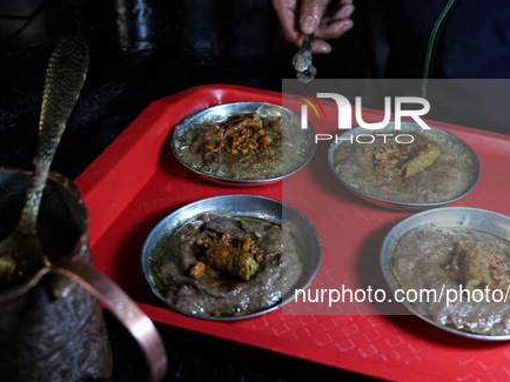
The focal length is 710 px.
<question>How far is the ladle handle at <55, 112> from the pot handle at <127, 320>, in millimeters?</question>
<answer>156 millimeters</answer>
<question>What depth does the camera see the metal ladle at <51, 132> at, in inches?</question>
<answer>18.9 inches</answer>
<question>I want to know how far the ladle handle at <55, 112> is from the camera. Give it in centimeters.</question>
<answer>48.2 centimeters</answer>
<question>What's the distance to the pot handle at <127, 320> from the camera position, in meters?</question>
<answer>0.424 meters</answer>
